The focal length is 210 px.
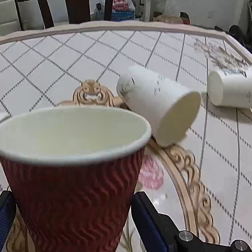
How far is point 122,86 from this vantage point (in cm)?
25.0

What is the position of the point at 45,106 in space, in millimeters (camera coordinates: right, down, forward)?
(-108, -28, 264)

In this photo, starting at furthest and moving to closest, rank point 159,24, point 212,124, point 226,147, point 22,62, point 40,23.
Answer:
point 40,23
point 159,24
point 22,62
point 212,124
point 226,147

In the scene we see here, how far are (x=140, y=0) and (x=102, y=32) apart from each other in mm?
1801

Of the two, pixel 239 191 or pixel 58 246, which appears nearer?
pixel 58 246

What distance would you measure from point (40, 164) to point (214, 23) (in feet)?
10.099

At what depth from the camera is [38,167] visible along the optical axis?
69 millimetres

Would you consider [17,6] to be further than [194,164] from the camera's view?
Yes

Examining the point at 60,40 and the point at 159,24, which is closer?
the point at 60,40

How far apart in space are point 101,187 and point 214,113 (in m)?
0.266

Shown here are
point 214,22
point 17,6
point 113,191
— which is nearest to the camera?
point 113,191

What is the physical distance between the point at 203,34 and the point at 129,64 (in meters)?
0.309

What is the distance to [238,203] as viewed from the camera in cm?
20.6

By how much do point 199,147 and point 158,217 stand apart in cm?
17.9

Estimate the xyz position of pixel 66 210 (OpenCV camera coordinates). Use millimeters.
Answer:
(-24, 36, 79)

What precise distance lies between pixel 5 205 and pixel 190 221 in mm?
174

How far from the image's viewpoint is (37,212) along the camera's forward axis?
0.262ft

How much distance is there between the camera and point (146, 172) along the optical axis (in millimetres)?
218

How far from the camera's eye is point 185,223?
0.185 m

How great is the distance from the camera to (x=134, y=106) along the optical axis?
0.770 feet

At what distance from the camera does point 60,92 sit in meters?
0.284

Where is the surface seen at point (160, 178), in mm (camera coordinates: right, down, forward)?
(38, 55, 215)

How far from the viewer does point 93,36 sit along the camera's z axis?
16.25 inches
